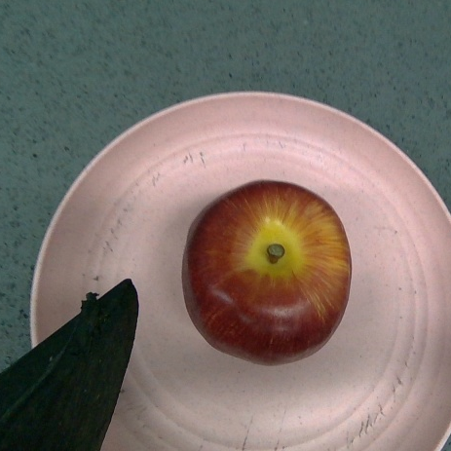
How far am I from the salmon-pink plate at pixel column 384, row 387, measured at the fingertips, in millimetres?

approx. 139mm

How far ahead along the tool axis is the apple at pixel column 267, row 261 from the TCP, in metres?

approx. 0.044m

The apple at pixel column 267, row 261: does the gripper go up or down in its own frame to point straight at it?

down

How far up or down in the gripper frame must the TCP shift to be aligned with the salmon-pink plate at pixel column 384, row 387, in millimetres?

down by 114mm

